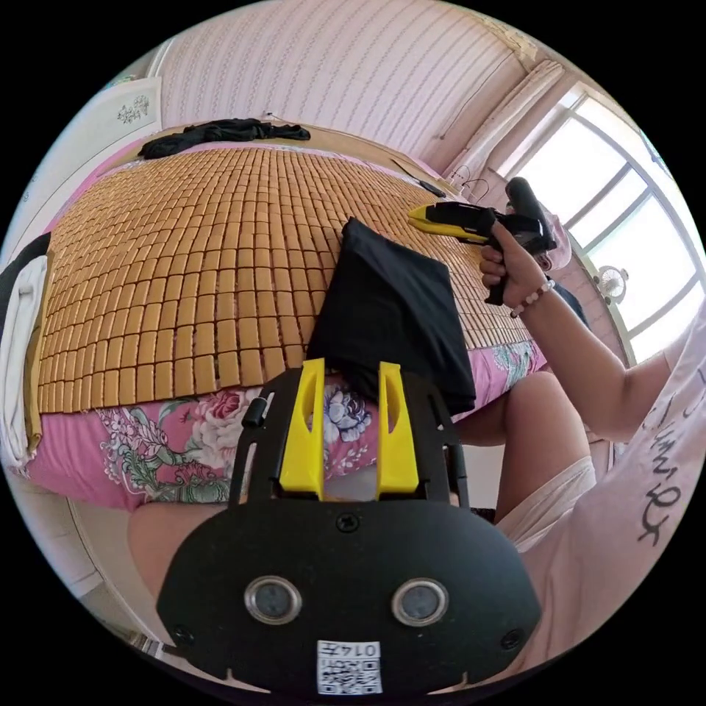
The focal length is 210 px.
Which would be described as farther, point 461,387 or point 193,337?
point 461,387

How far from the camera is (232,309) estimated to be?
0.632 feet

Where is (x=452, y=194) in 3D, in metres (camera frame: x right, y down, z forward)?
(0.600, -1.024, 0.943)

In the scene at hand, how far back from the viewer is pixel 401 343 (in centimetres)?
24.5

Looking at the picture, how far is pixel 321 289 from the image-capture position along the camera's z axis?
24.9cm

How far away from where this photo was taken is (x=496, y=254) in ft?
0.685

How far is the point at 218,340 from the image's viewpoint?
17.5 cm

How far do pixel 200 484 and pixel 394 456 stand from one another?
196 millimetres

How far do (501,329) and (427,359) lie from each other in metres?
0.299

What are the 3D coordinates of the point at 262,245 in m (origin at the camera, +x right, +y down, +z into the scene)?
(-0.127, -0.158, 0.240)

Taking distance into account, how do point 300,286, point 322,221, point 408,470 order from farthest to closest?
point 322,221, point 300,286, point 408,470

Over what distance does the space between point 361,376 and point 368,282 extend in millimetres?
126

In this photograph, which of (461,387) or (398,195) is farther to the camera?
(398,195)

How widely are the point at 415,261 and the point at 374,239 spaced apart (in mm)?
83

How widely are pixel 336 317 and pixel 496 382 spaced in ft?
1.076

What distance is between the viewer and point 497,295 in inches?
9.40

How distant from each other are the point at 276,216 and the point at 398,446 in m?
0.369

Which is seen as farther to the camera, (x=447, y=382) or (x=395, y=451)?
(x=447, y=382)

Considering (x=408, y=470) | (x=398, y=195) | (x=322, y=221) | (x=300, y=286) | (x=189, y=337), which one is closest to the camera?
(x=408, y=470)

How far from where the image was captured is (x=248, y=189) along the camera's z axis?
0.936 ft

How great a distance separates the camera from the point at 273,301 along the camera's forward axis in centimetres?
21.5

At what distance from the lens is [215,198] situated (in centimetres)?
24.8

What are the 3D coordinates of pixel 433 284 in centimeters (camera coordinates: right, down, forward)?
(13.5, -13.2, 32.8)
